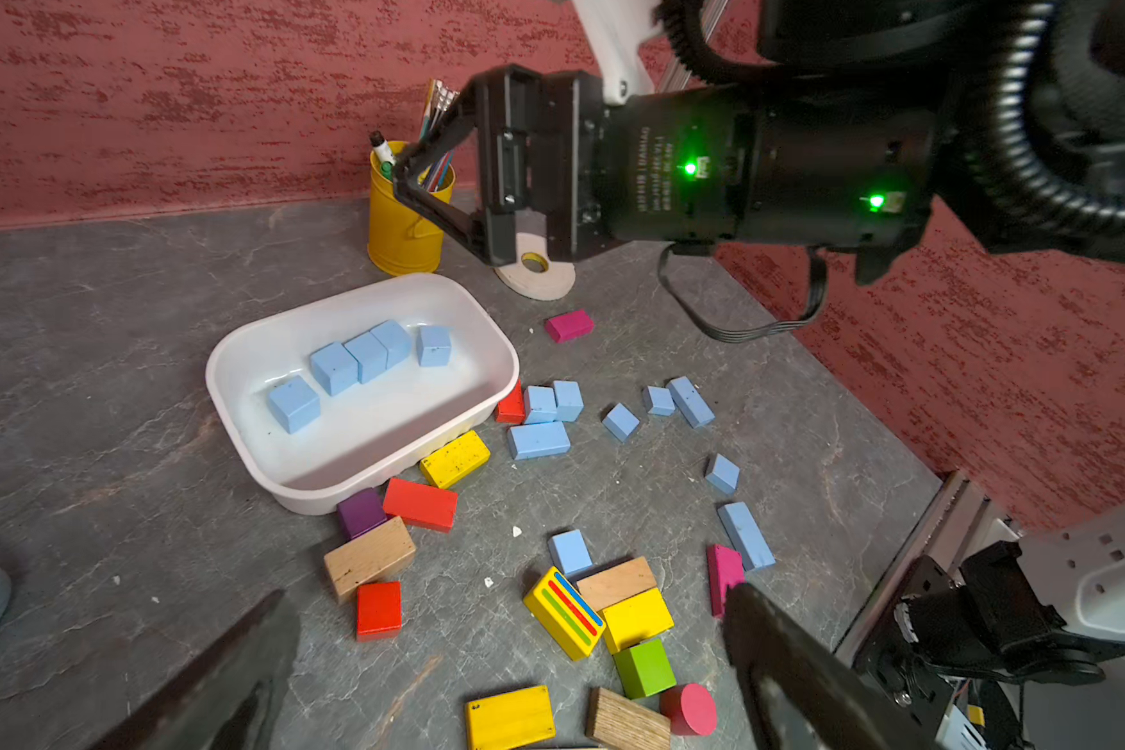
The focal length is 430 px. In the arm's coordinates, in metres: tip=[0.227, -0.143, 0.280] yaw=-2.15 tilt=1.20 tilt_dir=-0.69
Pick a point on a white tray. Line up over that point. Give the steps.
White tray: pixel (394, 418)
Where the gripper would land: (402, 711)
Error right in the image: about -0.041 m
Error up in the image: about 0.212 m
Image right, in the arm's axes = (cos(yaw), sin(yaw)) = (cos(-2.15), sin(-2.15)) = (-0.547, -0.837)
Image up, in the arm's axes = (-sin(yaw), cos(yaw)) = (0.837, -0.547)
Move = error right * image right + error up * image up = -0.041 * (-0.547, -0.837) + 0.212 * (0.837, -0.547) = (0.200, -0.082) m
Goal = tip + move = (0.227, -0.143) + (0.200, -0.082) = (0.427, -0.225) m
Distance to move = sqrt(0.200^2 + (-0.082)^2) = 0.216 m
Lined up already (within 0.02 m)? 0.216 >= 0.02, so no
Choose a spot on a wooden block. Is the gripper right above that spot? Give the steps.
Wooden block: pixel (372, 556)
Where the gripper would land: (402, 711)
Error right in the image: about -0.037 m
Error up in the image: about 0.084 m
Image right, in the arm's axes = (cos(yaw), sin(yaw)) = (cos(-2.15), sin(-2.15)) = (-0.547, -0.837)
Image up, in the arm's axes = (-sin(yaw), cos(yaw)) = (0.837, -0.547)
Move = error right * image right + error up * image up = -0.037 * (-0.547, -0.837) + 0.084 * (0.837, -0.547) = (0.091, -0.015) m
Goal = tip + move = (0.227, -0.143) + (0.091, -0.015) = (0.318, -0.158) m
Distance to move = sqrt(0.091^2 + (-0.015)^2) = 0.092 m
Lined up (within 0.02 m)? 0.092 >= 0.02, so no
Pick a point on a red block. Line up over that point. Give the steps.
Red block: pixel (420, 503)
Where the gripper would land: (402, 711)
Error right in the image: about -0.007 m (as if seen from straight overhead; perspective puts the point's pixel right of the landing spot)
Error up in the image: about 0.131 m
Image right, in the arm's axes = (cos(yaw), sin(yaw)) = (cos(-2.15), sin(-2.15)) = (-0.547, -0.837)
Image up, in the arm's axes = (-sin(yaw), cos(yaw)) = (0.837, -0.547)
Move = error right * image right + error up * image up = -0.007 * (-0.547, -0.837) + 0.131 * (0.837, -0.547) = (0.113, -0.066) m
Goal = tip + move = (0.227, -0.143) + (0.113, -0.066) = (0.340, -0.209) m
Distance to move = sqrt(0.113^2 + (-0.066)^2) = 0.131 m
Lined up already (within 0.02 m)? 0.131 >= 0.02, so no
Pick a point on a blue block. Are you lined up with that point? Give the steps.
Blue block: pixel (749, 543)
Where the gripper would land: (402, 711)
Error right in the image: about 0.323 m
Error up in the image: about 0.130 m
Image right, in the arm's axes = (cos(yaw), sin(yaw)) = (cos(-2.15), sin(-2.15)) = (-0.547, -0.837)
Image up, in the arm's axes = (-sin(yaw), cos(yaw)) = (0.837, -0.547)
Move = error right * image right + error up * image up = 0.323 * (-0.547, -0.837) + 0.130 * (0.837, -0.547) = (-0.068, -0.341) m
Goal = tip + move = (0.227, -0.143) + (-0.068, -0.341) = (0.159, -0.484) m
Distance to move = sqrt((-0.068)^2 + (-0.341)^2) = 0.348 m
Lined up (within 0.02 m)? 0.348 >= 0.02, so no
